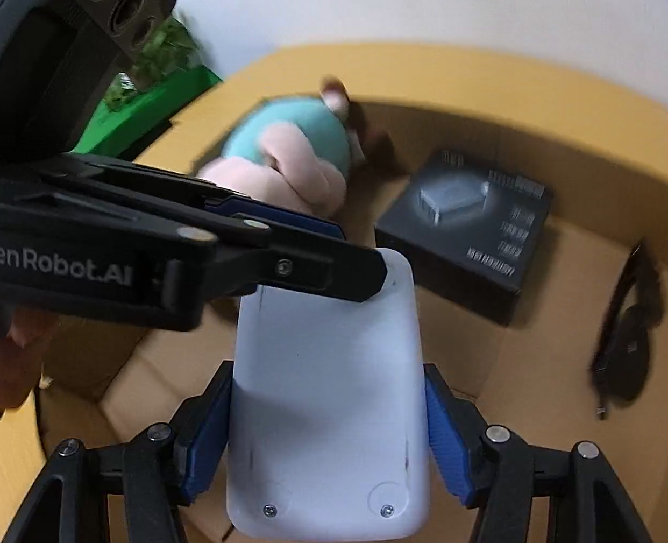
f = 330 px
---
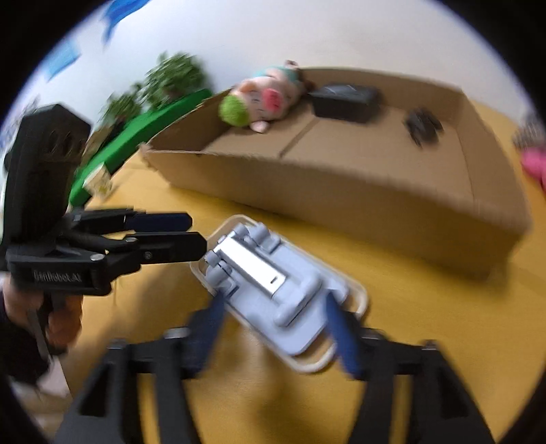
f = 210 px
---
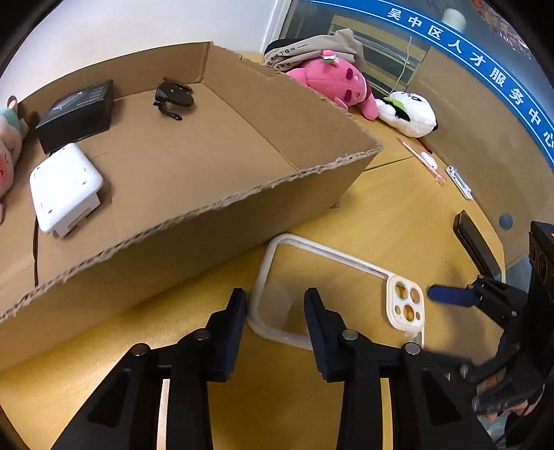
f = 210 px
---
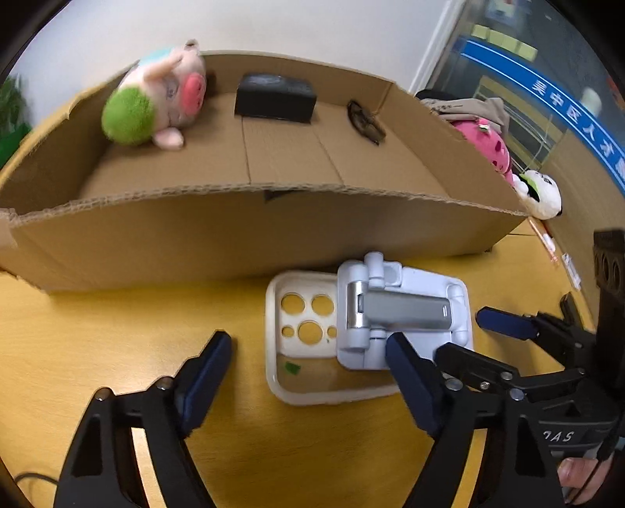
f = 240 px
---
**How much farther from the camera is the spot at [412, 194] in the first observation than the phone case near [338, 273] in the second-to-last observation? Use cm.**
6.4cm

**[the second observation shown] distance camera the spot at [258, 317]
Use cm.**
13.9cm

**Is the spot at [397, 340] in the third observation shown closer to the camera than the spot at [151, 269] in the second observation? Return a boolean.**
true

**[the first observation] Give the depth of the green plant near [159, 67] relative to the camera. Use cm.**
79.9cm

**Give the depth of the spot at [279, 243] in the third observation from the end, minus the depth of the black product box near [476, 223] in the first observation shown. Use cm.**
-2.9cm

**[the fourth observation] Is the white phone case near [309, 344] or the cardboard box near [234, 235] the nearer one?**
the cardboard box

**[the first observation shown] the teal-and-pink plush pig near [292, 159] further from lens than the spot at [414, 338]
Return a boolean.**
true

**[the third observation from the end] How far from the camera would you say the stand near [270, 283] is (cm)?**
13.9cm

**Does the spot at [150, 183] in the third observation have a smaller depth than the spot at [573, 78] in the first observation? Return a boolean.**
true

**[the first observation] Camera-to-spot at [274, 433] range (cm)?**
9.0cm

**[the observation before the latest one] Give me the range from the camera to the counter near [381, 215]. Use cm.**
21.3cm

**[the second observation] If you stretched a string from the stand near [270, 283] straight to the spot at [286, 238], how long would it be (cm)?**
5.8cm

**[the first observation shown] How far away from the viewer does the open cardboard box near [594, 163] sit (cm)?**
17.2cm

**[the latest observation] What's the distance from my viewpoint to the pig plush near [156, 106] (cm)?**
14.8cm

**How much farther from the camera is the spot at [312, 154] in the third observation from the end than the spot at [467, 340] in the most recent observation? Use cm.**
12.4cm

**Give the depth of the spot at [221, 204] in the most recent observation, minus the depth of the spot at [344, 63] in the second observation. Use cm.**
-53.5cm

